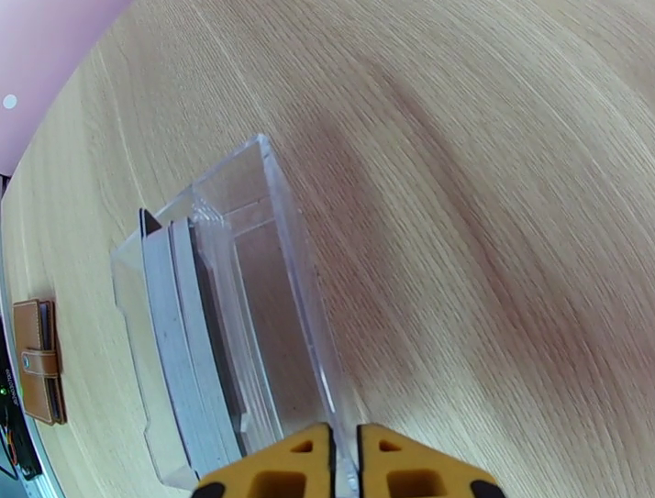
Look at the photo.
Input: how far past the spot at x=379, y=123 is the spot at x=297, y=12, depth-wise
No need to be exact.
Output: approximately 3 cm
Input: Depth estimate for the spot at x=376, y=167, please. No need to be exact.
Output: approximately 16 cm
Input: How far does the spot at x=309, y=133 lie from the point of view of this shot? No need to be exact.
Output: approximately 17 cm
